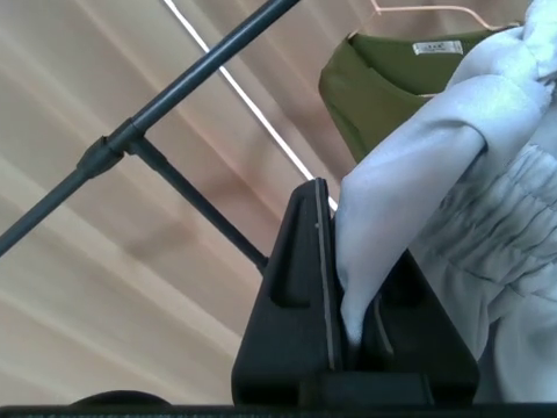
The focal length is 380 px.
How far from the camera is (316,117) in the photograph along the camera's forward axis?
2.412 feet

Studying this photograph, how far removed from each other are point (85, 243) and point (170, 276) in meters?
0.19

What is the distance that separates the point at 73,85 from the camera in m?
0.62

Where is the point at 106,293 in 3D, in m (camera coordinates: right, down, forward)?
(-0.383, 0.187, 0.858)

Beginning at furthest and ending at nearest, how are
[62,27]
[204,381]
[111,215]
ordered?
[204,381], [111,215], [62,27]

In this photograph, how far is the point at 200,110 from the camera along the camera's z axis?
690mm

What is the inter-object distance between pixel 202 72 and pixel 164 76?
26.1 cm

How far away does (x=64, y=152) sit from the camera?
0.67 m

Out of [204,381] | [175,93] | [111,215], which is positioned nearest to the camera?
[175,93]

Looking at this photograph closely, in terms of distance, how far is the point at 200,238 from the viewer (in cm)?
83.7

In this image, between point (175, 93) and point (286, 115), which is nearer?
point (175, 93)

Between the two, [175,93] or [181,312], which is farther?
[181,312]

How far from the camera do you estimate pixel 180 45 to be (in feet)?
2.04

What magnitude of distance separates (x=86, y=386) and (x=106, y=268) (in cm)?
36.8

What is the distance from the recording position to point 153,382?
102.2 centimetres

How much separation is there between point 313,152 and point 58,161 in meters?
0.46

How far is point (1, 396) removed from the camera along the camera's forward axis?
92.7 centimetres

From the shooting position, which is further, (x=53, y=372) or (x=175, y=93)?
(x=53, y=372)

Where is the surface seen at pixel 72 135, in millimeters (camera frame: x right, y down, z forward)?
(-350, -126, 660)

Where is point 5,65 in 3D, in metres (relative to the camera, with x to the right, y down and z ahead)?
(-0.413, -0.217, 0.592)

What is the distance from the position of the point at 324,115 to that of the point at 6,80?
527 mm

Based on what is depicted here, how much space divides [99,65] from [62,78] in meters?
0.06

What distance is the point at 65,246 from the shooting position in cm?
78.5
